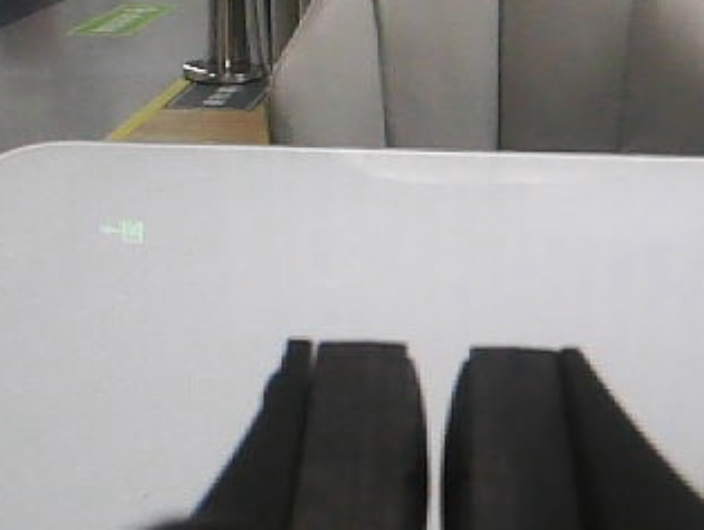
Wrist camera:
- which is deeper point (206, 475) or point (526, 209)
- Point (526, 209).
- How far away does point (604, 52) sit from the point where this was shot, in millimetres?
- Roughly 1119 millimetres.
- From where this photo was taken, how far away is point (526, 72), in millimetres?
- Roughly 1160 millimetres.
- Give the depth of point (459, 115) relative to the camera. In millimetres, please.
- Roughly 1166 millimetres.
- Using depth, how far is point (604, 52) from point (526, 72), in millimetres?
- Roughly 88 millimetres.
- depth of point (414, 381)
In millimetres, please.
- Roughly 106 millimetres.
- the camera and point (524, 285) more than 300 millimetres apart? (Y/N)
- Y.
